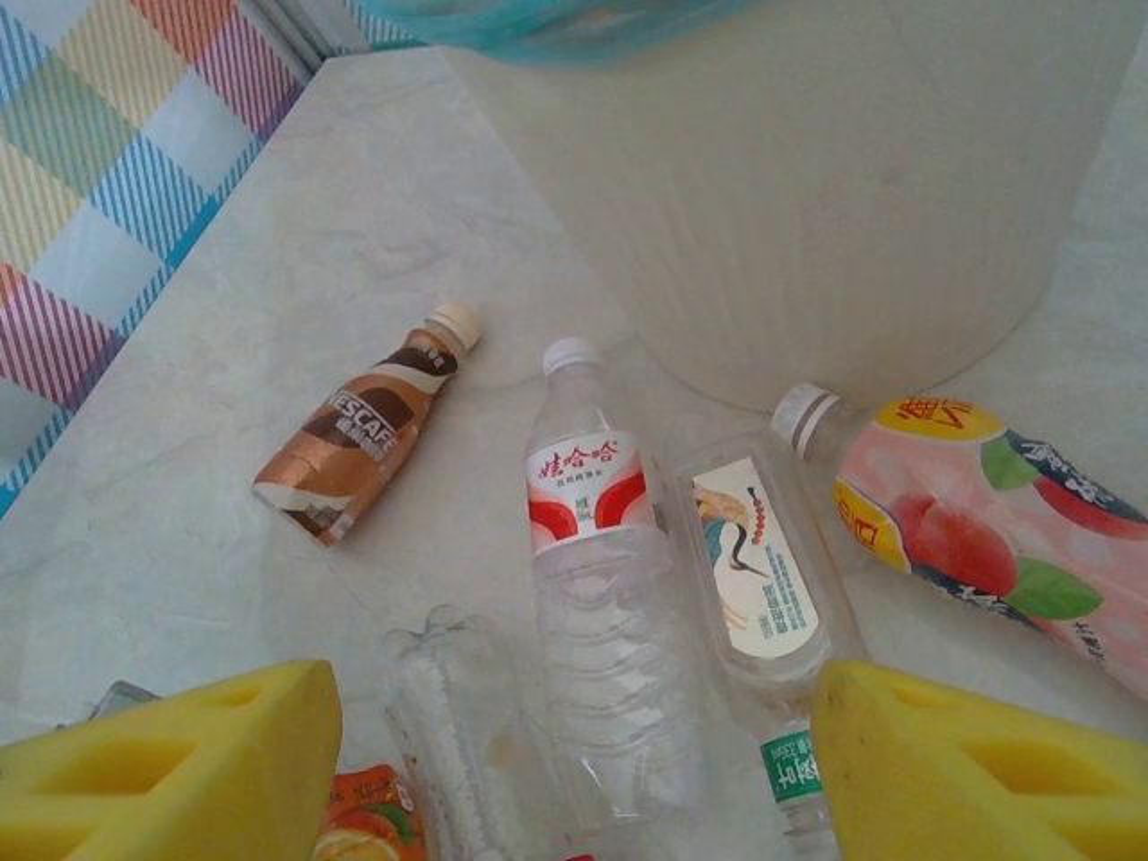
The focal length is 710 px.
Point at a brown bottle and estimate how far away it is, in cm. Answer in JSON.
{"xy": [345, 456], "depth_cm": 38.8}
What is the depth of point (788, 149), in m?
0.191
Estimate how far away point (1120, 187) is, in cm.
33.5
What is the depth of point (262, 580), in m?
0.440
